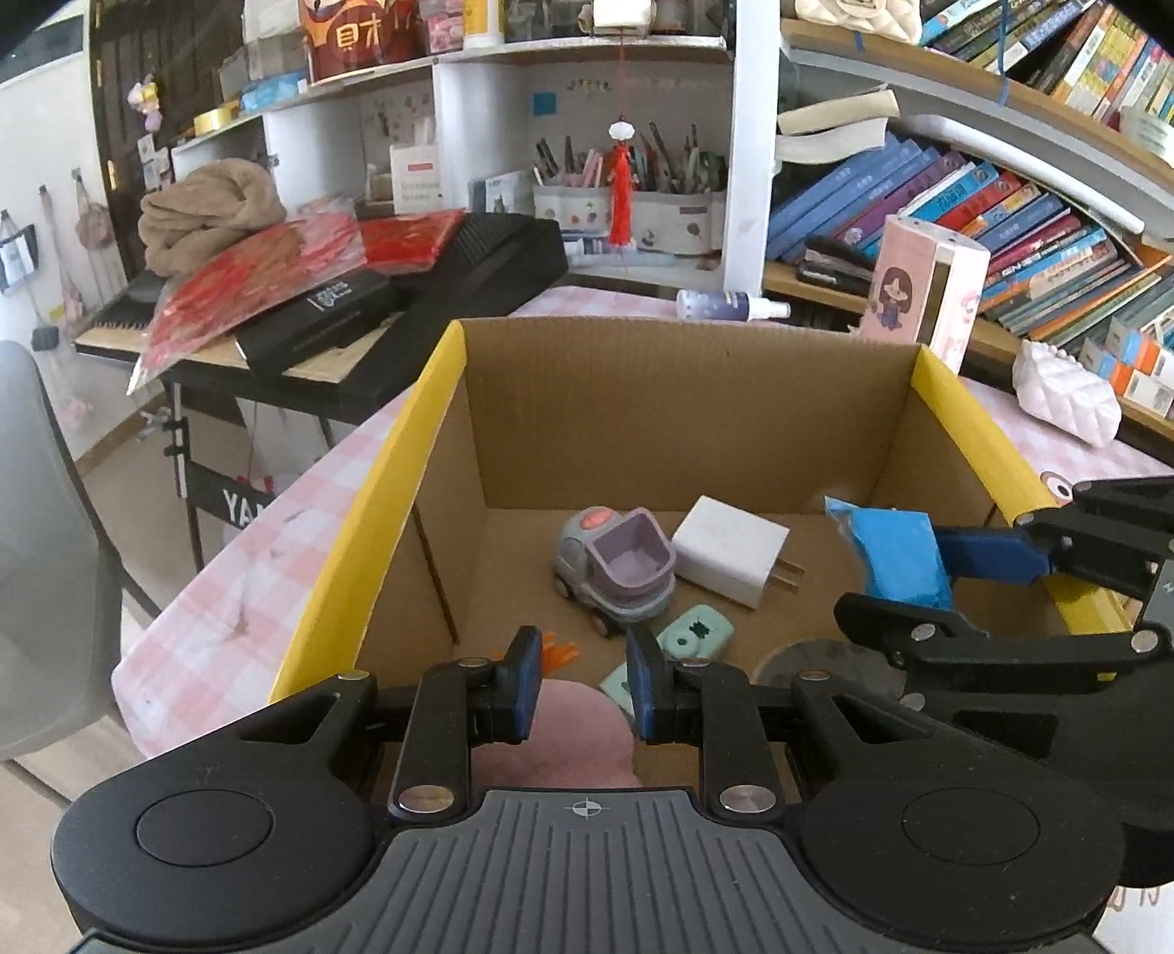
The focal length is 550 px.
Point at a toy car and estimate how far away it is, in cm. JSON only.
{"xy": [613, 561], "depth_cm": 23.9}
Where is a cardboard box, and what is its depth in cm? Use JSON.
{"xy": [527, 422], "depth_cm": 26.9}
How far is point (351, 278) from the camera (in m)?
0.475
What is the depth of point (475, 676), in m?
0.098
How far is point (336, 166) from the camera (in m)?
0.821
